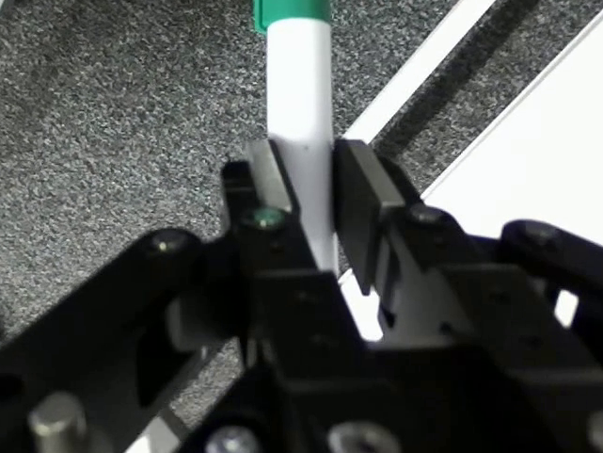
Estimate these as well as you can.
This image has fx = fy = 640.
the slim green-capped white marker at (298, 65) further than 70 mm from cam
yep
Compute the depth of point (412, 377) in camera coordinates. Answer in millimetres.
The camera is 99 mm from point (412, 377).
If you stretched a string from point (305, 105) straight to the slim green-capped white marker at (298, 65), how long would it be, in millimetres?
That's roughly 10 mm.
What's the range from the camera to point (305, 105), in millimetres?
Its depth is about 168 mm.
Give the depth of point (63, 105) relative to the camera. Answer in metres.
Approximately 0.979 m.
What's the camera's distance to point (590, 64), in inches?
11.5 in, roughly.
